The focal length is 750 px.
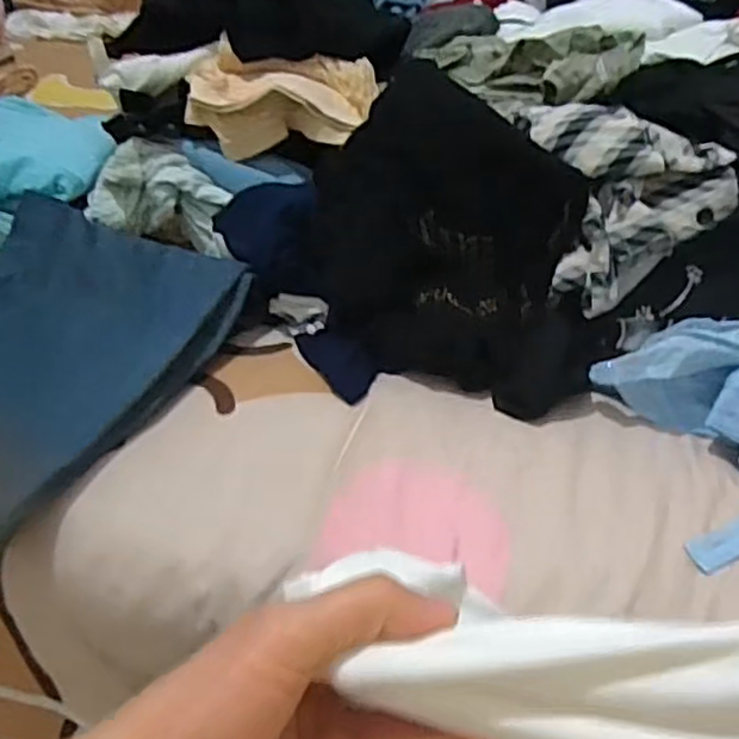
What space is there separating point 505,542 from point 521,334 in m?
0.158

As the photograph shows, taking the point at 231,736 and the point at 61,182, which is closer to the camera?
the point at 231,736

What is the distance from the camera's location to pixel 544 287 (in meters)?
0.573

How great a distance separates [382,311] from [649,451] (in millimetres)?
221

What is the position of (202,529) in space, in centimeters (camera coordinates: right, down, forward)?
(-10.6, 10.1, 47.4)

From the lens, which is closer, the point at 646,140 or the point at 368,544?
the point at 368,544

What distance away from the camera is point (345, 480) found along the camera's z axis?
1.582 ft

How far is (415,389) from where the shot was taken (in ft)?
1.811

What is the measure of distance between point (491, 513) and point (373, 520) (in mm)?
73

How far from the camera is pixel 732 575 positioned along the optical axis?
414 millimetres

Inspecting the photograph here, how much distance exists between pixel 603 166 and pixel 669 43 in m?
0.277

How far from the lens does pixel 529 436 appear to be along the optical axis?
50.7 cm

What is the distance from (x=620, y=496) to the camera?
464mm

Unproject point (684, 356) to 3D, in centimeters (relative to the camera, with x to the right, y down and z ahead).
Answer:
(20.6, -0.8, 48.4)

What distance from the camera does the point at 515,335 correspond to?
1.745ft

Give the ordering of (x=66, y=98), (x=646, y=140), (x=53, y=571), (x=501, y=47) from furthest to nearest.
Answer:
(x=66, y=98) → (x=501, y=47) → (x=646, y=140) → (x=53, y=571)

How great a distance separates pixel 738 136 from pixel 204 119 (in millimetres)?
460

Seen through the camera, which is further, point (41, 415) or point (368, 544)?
point (41, 415)

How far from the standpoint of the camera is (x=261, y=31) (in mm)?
718

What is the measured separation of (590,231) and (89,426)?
14.97 inches

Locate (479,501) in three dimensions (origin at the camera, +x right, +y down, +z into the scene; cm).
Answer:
(7.0, 8.3, 46.9)

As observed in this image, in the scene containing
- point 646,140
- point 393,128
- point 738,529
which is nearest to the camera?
point 738,529

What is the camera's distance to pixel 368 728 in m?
0.264
